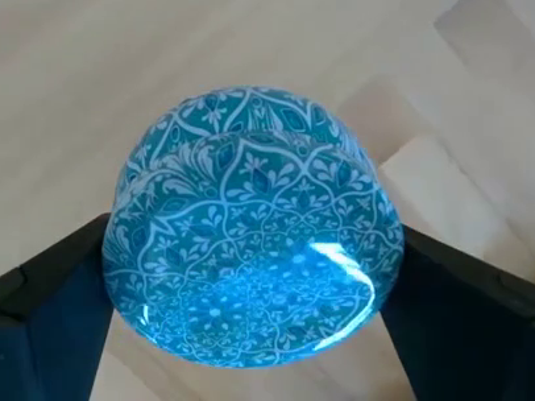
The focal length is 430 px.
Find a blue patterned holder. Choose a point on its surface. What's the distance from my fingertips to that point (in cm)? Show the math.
Where the fingertips would meet: at (249, 234), depth: about 10.9 cm
Blue patterned holder: at (254, 219), depth: about 7.9 cm
Forward = object depth - fingertip depth = 7.9 - 10.9 = -3.0 cm
Right of the fingertips: about -0.2 cm
Down from the fingertips: about -0.8 cm
Total distance = sqrt(forward^2 + right^2 + down^2) = sqrt((-3.0)^2 + (-0.2)^2 + (-0.8)^2) = 3.1 cm
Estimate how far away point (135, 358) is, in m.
0.355
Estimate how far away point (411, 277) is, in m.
0.083
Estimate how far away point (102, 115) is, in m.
0.168
